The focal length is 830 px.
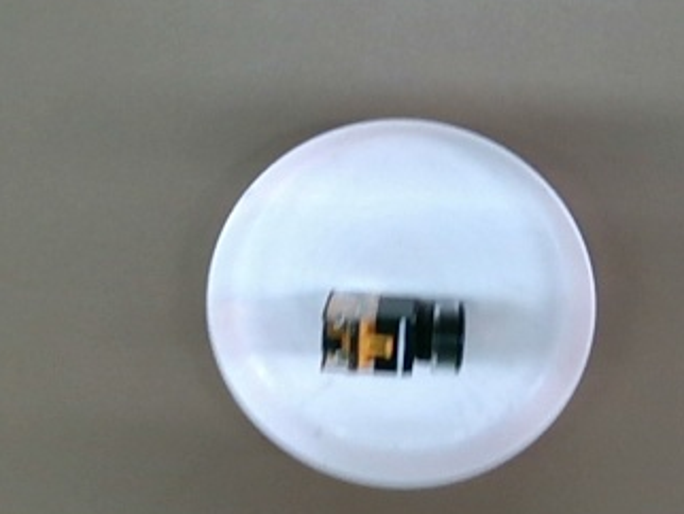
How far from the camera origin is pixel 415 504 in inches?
17.17

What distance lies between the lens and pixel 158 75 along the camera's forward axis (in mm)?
394

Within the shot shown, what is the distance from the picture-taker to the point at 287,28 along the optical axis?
0.381 m

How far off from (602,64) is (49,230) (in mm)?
276

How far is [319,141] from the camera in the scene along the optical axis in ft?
1.228

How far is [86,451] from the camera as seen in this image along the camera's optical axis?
45.0 centimetres

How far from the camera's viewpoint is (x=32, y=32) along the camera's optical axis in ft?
1.296

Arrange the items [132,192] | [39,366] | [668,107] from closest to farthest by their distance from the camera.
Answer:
[668,107]
[132,192]
[39,366]

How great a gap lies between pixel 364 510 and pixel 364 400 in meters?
0.064

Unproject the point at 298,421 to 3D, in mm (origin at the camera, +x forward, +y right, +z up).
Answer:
(427, -21, -85)

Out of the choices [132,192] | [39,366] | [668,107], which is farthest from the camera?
[39,366]

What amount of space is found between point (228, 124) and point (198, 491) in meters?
0.196

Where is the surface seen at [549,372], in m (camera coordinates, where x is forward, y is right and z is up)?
(0.401, 0.103, -0.058)

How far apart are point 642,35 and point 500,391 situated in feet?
0.613

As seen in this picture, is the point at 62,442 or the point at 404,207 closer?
the point at 404,207

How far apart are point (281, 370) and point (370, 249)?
3.09 inches

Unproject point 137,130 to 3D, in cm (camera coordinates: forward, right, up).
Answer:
(40.2, -9.5, 5.9)

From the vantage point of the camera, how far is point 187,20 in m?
0.385

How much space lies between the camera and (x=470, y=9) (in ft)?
1.210

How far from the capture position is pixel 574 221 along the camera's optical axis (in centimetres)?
38.8

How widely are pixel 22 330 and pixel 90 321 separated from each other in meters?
0.035

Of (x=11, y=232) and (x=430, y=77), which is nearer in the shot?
(x=430, y=77)

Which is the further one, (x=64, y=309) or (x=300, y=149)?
(x=64, y=309)
